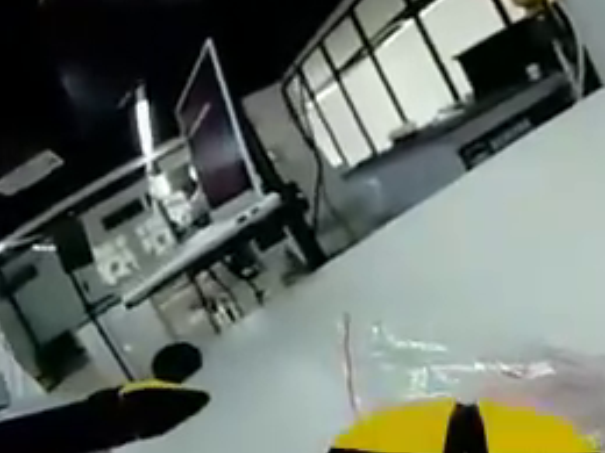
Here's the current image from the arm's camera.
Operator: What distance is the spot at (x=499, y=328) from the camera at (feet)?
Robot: ~1.0 ft.
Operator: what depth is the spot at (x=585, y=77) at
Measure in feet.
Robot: ~7.9 ft.
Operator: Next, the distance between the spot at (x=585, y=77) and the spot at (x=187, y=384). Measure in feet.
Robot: ~9.0 ft.
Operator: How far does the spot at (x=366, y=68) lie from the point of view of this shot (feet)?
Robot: ~16.6 ft.
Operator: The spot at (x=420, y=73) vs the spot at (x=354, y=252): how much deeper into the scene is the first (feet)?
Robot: ~12.3 ft.
